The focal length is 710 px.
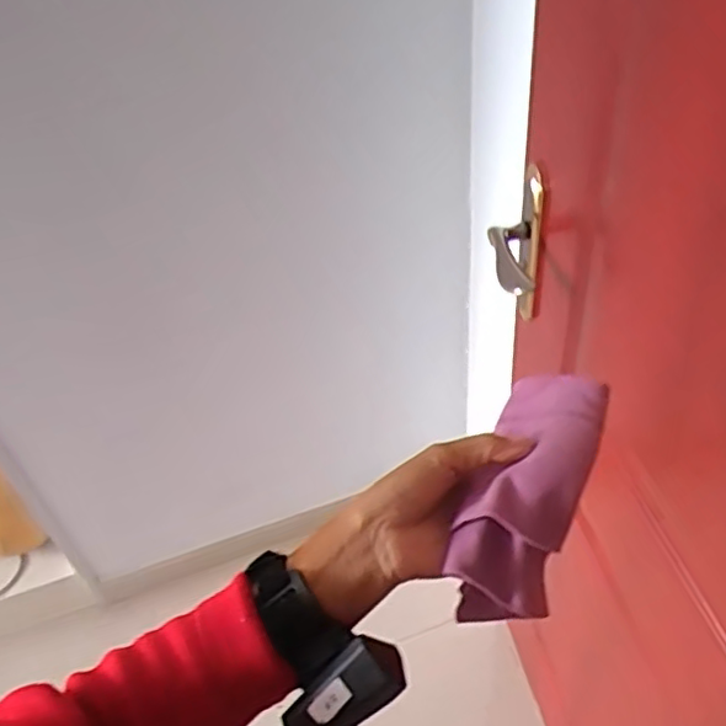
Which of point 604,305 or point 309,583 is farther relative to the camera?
point 604,305

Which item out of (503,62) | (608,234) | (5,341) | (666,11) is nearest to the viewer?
(666,11)

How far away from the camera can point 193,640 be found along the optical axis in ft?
1.321

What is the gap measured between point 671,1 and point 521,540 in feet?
1.277

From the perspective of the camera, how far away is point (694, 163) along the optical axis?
0.535 metres

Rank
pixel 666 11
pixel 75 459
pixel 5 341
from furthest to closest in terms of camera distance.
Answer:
pixel 75 459 → pixel 5 341 → pixel 666 11

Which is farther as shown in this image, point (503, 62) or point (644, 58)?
point (503, 62)

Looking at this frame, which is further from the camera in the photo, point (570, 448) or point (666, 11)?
point (666, 11)

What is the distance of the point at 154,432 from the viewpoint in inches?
55.52

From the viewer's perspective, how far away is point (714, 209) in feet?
1.720

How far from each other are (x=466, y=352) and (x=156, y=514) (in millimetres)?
737

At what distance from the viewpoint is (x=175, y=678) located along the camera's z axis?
15.60 inches

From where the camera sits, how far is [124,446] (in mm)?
1408

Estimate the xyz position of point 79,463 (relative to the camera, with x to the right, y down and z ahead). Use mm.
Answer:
(-559, 198, 1406)

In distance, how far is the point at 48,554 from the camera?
4.923 feet

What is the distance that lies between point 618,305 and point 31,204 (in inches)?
26.92

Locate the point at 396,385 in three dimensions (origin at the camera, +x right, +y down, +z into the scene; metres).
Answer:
(0.071, 0.048, 1.504)

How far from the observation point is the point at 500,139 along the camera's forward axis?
115.7 centimetres

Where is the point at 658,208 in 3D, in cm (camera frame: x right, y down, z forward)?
(24.7, -12.9, 59.6)

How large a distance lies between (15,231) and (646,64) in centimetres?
77.3

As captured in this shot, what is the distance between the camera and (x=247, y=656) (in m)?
0.392

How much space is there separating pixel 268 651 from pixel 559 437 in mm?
205

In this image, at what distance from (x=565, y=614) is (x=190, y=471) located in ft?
2.853
